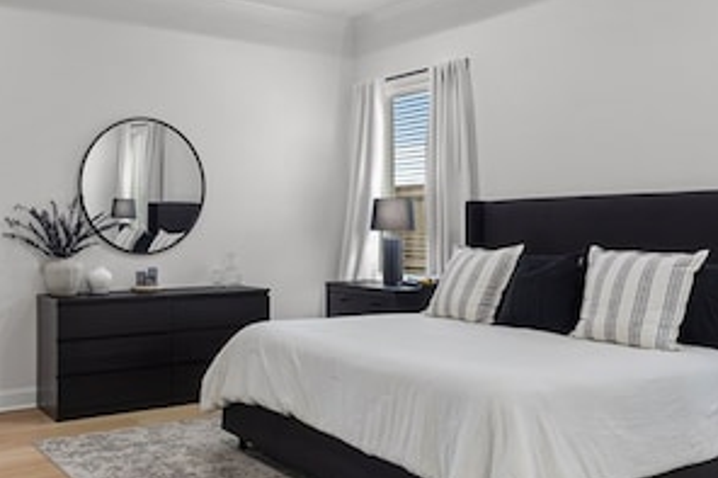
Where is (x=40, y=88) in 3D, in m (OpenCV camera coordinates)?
(-2.09, -0.99, 4.79)

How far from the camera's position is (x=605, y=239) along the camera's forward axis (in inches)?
174

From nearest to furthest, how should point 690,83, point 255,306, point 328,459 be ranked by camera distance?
1. point 328,459
2. point 690,83
3. point 255,306

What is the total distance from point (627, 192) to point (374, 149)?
216cm

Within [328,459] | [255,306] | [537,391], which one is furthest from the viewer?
[255,306]

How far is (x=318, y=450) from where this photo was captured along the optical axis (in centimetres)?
335

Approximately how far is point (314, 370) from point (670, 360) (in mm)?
1397

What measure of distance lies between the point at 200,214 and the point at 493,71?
226 cm

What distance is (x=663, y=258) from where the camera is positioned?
148 inches

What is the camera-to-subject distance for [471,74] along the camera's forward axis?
17.8 feet

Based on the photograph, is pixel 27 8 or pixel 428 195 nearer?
pixel 27 8

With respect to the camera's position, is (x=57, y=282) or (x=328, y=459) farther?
(x=57, y=282)

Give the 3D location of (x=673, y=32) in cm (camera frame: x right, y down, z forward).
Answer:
(161, -109, 434)

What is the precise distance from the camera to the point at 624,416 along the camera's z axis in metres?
2.85

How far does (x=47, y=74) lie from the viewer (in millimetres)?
4813

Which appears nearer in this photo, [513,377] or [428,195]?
[513,377]

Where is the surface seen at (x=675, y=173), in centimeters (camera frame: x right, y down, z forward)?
(162, -34, 433)

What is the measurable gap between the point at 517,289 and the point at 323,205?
8.20ft

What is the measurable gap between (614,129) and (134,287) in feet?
10.3

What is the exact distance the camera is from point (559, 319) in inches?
156

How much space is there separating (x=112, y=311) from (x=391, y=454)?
8.06 feet

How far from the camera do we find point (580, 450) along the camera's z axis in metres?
2.69

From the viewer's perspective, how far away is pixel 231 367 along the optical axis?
3.86 metres
